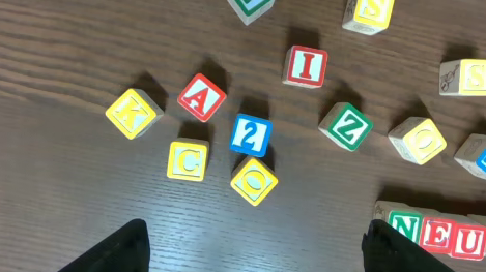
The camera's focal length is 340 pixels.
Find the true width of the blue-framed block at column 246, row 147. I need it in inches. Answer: about 1.2 inches
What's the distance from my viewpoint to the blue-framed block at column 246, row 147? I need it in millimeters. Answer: about 274 millimeters
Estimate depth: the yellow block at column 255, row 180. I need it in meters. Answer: about 0.276 meters
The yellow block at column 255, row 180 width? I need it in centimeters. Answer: about 3.2 centimeters
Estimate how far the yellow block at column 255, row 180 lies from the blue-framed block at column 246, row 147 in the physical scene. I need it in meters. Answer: about 0.028 meters
